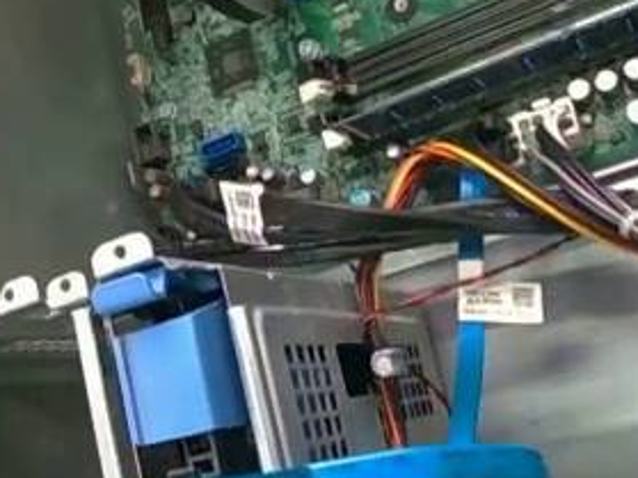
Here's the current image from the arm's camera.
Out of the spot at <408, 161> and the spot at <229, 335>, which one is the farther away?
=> The spot at <408, 161>.
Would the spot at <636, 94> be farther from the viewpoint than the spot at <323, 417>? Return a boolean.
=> True
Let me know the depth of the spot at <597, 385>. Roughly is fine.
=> 32 centimeters.
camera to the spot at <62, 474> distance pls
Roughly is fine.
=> 28 centimeters.
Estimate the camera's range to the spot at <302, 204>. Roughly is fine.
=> 27 centimeters.
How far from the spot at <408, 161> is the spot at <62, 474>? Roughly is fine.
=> 15 centimeters.
